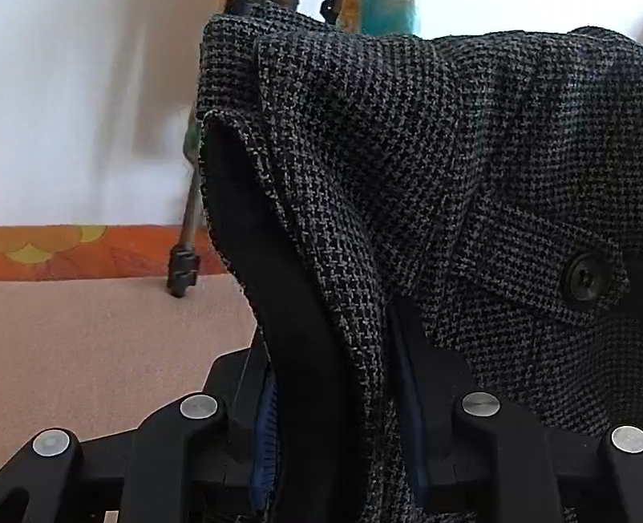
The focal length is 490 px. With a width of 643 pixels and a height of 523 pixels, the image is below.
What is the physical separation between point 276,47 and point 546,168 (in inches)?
3.01

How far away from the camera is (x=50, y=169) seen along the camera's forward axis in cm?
41.7

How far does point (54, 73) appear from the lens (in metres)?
0.361

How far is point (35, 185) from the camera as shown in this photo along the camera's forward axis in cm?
42.0

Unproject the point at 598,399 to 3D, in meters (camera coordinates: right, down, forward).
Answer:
(0.082, 0.045, 0.129)

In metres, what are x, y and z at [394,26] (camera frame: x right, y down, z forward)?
(0.046, -0.147, 0.285)

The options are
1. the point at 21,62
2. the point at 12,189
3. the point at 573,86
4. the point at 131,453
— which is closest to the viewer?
the point at 131,453

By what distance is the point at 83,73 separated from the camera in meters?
0.372

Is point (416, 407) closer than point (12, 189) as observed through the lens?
Yes

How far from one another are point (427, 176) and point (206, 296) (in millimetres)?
362

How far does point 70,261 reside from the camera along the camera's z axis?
1.404 ft

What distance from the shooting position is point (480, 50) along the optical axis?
0.110m

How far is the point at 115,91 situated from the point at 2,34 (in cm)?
11.9

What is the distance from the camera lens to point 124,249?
462 mm

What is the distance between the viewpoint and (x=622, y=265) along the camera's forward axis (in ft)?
0.436

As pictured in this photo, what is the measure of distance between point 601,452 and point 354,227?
0.212 ft

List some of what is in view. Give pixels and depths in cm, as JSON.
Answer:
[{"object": "houndstooth pants", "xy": [478, 165], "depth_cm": 11.2}]

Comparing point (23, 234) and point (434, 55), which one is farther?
point (23, 234)
